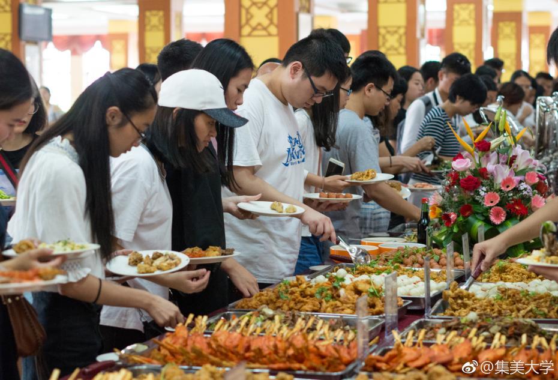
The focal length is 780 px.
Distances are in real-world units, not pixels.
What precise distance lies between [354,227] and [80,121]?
2010 millimetres

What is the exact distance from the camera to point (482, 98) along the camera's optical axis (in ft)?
15.8

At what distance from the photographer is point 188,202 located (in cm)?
220

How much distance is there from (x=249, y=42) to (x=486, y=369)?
19.8ft

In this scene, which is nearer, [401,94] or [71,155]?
[71,155]

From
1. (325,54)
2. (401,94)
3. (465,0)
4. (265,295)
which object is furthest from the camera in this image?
(465,0)

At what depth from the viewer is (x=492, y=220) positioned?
2809mm

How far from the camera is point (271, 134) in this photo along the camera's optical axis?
8.89ft

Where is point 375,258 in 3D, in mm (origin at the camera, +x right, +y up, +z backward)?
(355, -253, -2869)

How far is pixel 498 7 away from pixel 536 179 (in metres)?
11.9

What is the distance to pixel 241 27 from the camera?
7.20 meters

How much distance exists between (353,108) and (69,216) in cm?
222

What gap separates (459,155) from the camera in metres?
2.94

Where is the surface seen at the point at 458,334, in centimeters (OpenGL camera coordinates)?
(41, -33, -177)

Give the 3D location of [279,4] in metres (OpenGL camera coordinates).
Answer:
(0.01, 1.71, -7.16)

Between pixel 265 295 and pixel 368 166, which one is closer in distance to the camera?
pixel 265 295

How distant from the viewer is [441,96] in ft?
18.0

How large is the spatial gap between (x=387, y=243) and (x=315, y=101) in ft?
2.29

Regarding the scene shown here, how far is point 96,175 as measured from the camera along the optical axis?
1.73 m

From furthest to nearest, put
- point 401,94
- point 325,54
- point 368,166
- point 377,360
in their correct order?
point 401,94 → point 368,166 → point 325,54 → point 377,360

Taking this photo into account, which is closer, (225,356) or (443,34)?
(225,356)

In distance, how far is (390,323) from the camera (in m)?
1.85

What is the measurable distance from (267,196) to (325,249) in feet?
2.74
